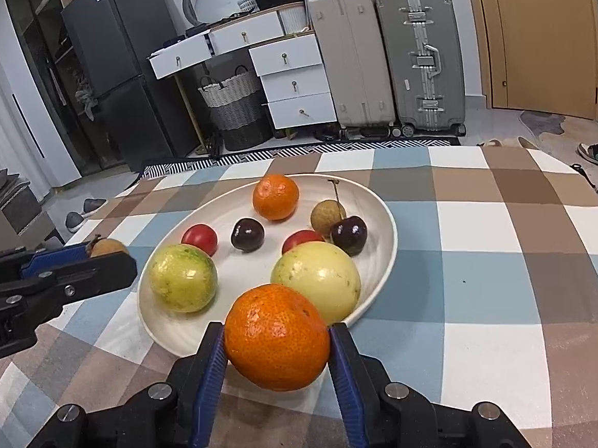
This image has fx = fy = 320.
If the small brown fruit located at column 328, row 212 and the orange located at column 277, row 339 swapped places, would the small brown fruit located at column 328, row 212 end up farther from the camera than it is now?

No.

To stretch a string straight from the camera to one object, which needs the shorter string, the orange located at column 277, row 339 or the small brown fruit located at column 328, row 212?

The orange.

